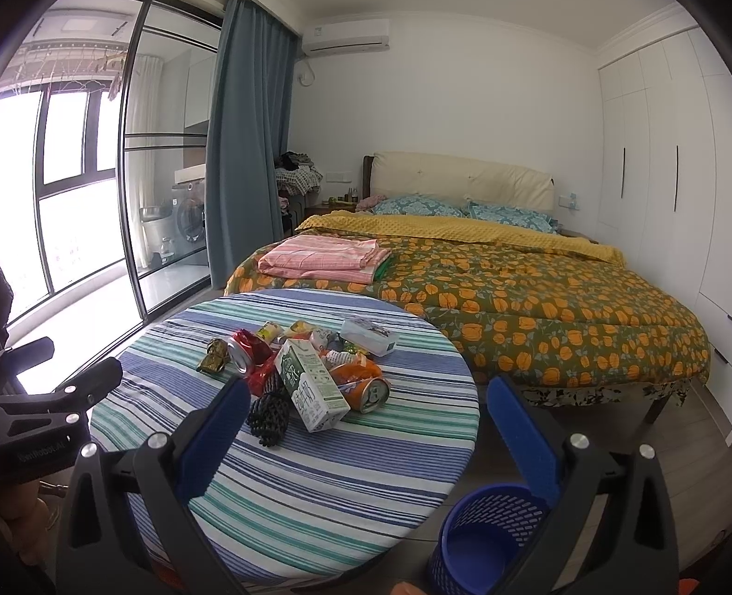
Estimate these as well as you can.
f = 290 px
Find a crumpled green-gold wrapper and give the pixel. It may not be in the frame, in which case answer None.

(213, 356)

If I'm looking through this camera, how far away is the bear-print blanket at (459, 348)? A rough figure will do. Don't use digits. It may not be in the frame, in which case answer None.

None

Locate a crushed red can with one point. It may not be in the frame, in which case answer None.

(247, 352)

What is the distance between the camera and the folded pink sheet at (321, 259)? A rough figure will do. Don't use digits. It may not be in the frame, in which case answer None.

Seventy-nine centimetres

